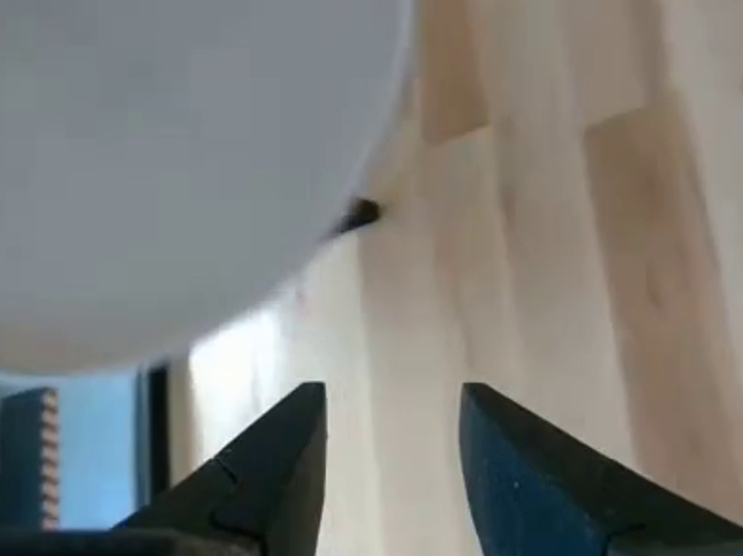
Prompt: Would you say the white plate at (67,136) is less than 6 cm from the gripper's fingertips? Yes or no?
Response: no

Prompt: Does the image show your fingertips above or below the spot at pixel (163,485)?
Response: above

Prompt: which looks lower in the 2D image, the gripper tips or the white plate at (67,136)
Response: the gripper tips

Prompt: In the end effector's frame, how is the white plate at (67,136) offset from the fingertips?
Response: 9.2 cm to the left, 4.0 cm up, 8.9 cm forward

